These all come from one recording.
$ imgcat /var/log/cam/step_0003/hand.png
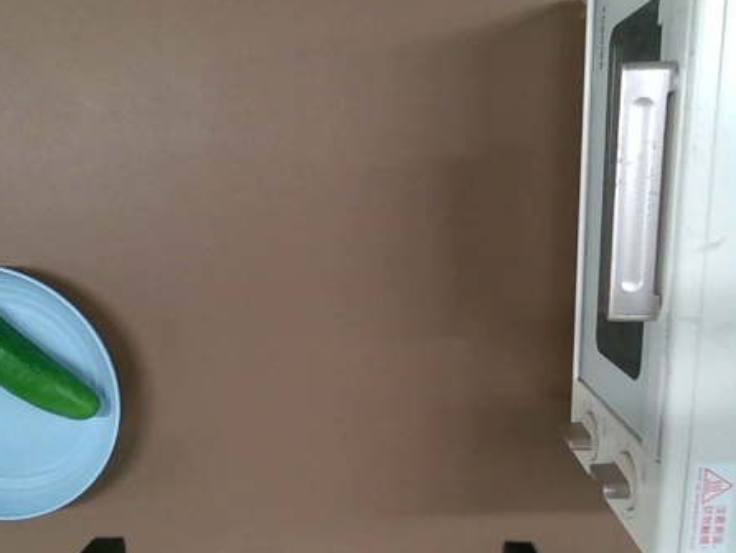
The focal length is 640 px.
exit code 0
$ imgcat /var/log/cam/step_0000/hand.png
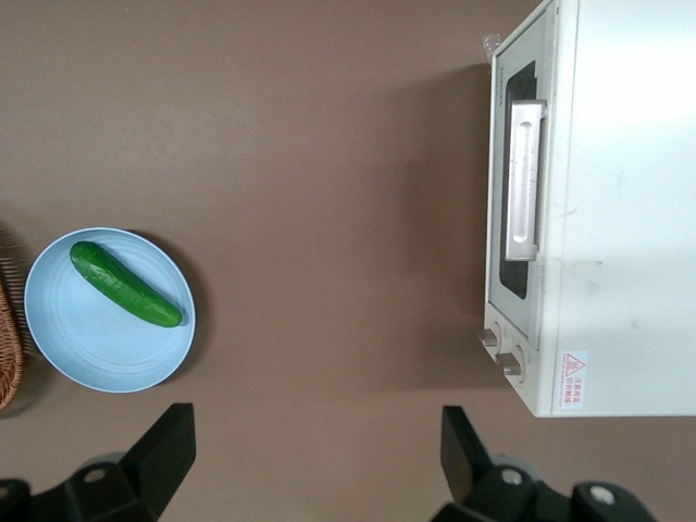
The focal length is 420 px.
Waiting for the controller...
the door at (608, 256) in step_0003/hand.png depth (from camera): 13.9 inches
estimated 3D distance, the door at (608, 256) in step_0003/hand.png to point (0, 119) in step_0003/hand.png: 18.4 inches
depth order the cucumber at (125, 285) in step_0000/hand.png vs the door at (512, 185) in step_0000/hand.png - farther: the cucumber
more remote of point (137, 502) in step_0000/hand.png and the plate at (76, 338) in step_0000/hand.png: the plate at (76, 338) in step_0000/hand.png
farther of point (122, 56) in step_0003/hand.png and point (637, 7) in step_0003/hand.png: point (122, 56) in step_0003/hand.png
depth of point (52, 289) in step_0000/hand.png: 21.7 inches
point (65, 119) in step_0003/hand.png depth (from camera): 20.2 inches
